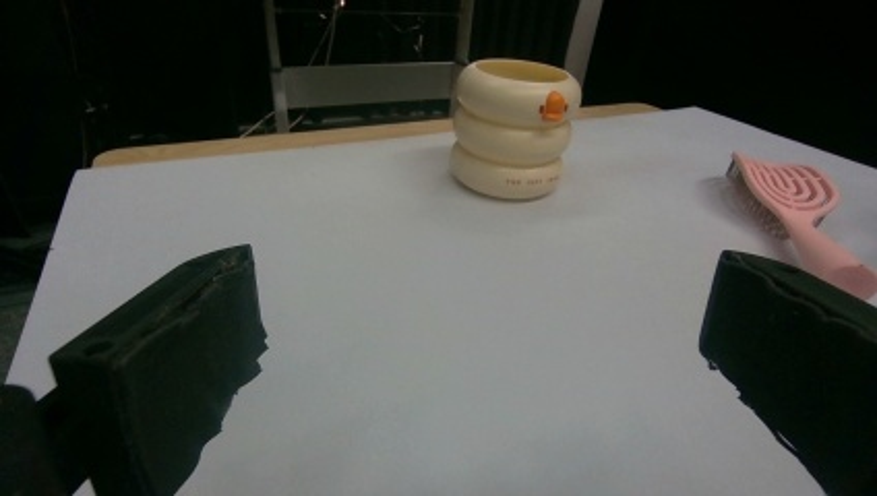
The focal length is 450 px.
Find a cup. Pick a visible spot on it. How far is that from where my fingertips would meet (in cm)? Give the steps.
Where the fingertips would meet: at (476, 278), depth ≈ 11.4 cm
Cup: at (513, 127), depth ≈ 35.0 cm
Ahead = object depth - fingertip depth = 35.0 - 11.4 = 23.6 cm
Right of the fingertips ≈ 4.9 cm
Down from the fingertips ≈ -10.2 cm
Straight-line distance = √(ahead² + right² + down²) = √(23.6² + 4.9² + (-10.2)²) = 26.2 cm
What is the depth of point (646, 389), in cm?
22.7
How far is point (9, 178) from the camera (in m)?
1.187
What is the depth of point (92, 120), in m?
1.324
